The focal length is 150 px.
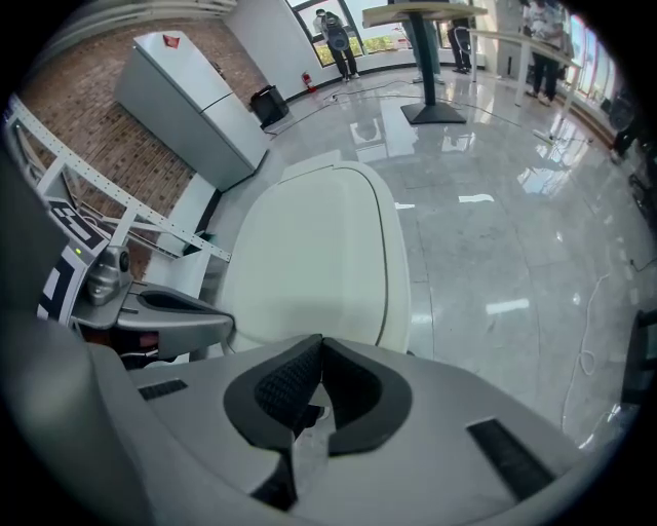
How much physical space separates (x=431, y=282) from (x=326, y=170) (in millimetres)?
444

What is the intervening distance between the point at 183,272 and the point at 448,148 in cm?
162.3

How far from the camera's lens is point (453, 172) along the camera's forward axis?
0.506 meters

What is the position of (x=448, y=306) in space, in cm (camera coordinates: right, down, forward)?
(36.1, 13.7, 37.3)

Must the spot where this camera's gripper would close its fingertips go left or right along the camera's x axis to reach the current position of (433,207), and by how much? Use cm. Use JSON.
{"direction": "right", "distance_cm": 41.6}

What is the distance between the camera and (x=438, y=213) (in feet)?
1.574

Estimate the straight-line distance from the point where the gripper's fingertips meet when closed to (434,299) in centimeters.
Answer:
44.7

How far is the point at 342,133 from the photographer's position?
3.111ft

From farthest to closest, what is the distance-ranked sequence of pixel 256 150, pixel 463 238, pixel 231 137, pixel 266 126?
pixel 266 126
pixel 256 150
pixel 231 137
pixel 463 238

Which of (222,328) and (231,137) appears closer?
(222,328)

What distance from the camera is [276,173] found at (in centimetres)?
104.9

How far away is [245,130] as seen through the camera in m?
1.002

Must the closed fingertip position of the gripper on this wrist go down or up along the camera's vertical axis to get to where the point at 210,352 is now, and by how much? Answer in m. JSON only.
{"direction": "down", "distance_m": 0.438}

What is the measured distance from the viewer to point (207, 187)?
1.231m

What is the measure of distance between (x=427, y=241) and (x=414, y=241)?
4.6 centimetres

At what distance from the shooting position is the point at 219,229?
3.579 ft

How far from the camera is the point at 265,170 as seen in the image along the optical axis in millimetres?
1163

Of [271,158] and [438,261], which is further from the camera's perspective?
[271,158]

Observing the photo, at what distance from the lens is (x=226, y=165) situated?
107.4 cm

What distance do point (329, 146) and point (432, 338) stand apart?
3.941ft

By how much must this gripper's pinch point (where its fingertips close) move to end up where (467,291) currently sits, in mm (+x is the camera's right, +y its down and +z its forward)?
(434, 40, 255)

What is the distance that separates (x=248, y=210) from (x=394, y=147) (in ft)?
3.308

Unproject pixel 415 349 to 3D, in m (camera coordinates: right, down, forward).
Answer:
(0.258, 0.258, 0.369)

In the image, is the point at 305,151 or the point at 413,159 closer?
the point at 413,159

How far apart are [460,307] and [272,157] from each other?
1650 millimetres

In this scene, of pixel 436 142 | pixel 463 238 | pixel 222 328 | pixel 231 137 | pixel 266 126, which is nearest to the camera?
pixel 222 328

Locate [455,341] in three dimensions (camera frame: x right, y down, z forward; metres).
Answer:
(0.368, 0.231, 0.330)
